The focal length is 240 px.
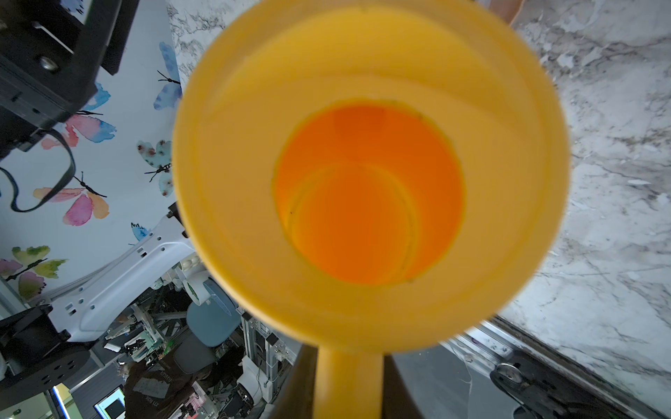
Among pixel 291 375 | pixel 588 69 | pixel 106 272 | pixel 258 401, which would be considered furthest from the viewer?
pixel 258 401

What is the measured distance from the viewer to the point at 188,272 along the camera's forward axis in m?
0.800

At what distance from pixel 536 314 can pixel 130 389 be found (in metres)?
2.825

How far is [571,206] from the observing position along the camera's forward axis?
0.227 meters

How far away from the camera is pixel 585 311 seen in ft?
0.829

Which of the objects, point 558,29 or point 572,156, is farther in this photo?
point 572,156

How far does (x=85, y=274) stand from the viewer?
555mm

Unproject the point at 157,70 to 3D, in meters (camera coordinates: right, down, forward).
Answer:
(-0.412, -0.295, 0.537)

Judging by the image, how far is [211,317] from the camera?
144.5 centimetres

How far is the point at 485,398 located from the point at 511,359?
0.102m

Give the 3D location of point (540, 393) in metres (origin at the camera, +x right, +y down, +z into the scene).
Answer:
(0.245, 0.209, 0.283)

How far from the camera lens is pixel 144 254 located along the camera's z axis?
36.2cm

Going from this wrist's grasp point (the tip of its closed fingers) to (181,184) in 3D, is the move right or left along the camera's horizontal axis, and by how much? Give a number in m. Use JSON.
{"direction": "left", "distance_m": 0.046}

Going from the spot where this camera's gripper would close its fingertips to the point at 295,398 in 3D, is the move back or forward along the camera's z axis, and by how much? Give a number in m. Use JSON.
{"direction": "back", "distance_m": 0.038}

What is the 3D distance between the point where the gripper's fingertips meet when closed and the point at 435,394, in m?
0.451

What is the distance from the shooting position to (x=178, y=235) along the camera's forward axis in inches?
14.73

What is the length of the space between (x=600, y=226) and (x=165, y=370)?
9.139 feet

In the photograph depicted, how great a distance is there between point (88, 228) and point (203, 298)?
14.60 inches

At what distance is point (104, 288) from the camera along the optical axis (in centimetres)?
33.6

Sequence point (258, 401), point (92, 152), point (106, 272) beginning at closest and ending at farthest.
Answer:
point (106, 272) < point (92, 152) < point (258, 401)

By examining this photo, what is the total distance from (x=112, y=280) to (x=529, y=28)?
565 millimetres

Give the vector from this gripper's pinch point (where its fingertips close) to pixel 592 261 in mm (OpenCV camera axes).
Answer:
(249, -2, 139)

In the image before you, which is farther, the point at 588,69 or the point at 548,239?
the point at 588,69

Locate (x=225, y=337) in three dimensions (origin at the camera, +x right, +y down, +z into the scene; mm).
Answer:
(-687, 739, 1439)

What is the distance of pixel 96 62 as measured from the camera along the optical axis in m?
0.142

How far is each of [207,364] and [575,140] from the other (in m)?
2.730

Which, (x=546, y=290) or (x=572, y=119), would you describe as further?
(x=546, y=290)
